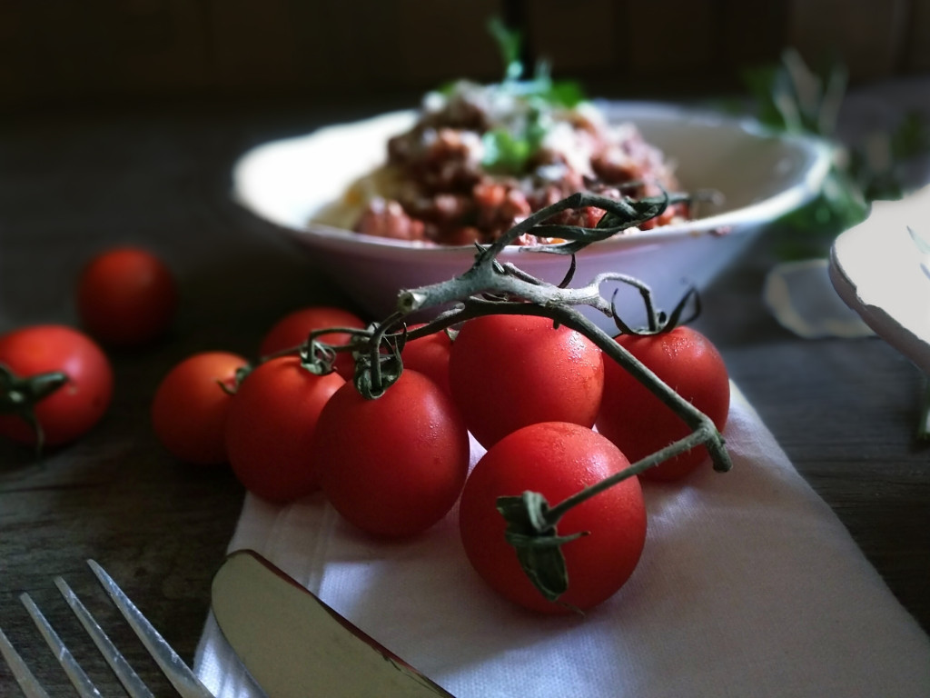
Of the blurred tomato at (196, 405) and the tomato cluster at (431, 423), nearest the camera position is the tomato cluster.
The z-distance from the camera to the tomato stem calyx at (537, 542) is 0.236 m.
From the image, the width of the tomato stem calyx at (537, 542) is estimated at 0.014 m.
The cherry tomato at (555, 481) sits 0.259 m from the camera.
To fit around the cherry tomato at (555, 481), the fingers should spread 0.039 m.
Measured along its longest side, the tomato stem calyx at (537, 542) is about 0.020 m.
